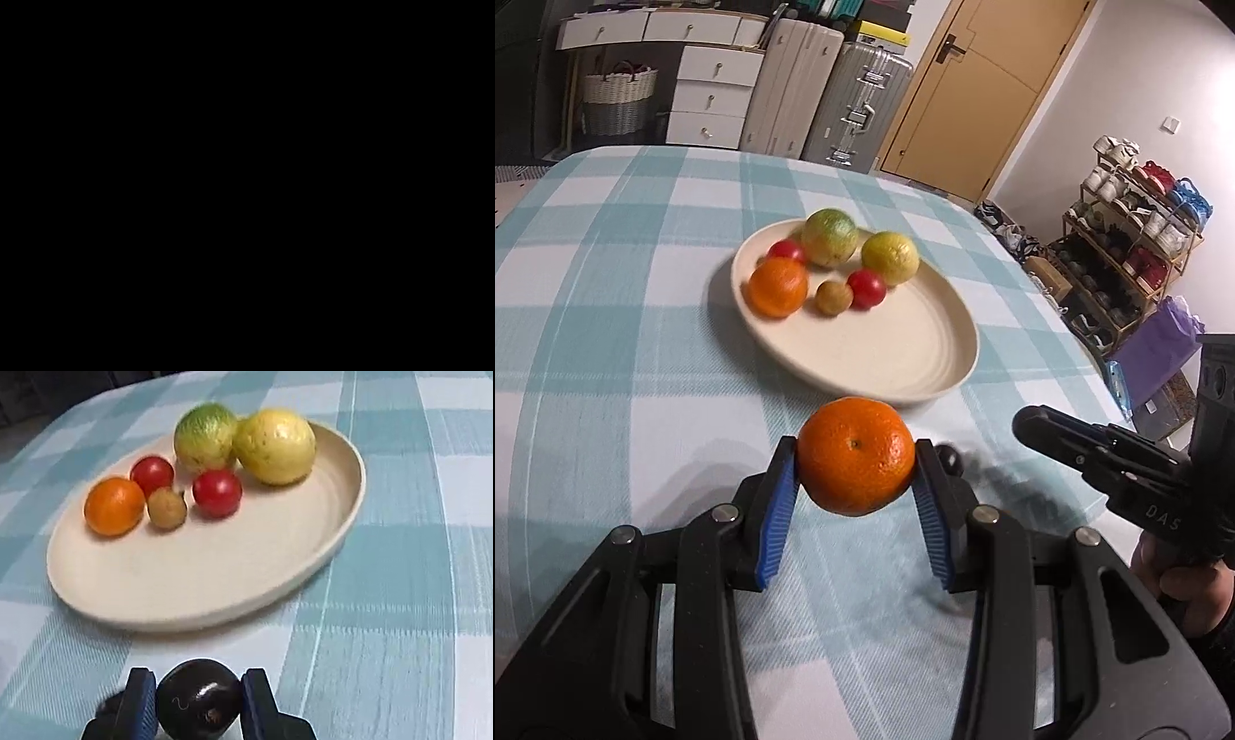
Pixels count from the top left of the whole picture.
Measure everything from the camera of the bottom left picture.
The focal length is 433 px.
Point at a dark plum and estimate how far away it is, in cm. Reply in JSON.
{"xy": [198, 703], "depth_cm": 11.6}
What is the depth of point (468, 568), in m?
0.179
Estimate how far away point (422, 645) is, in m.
0.162
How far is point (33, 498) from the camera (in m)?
0.405
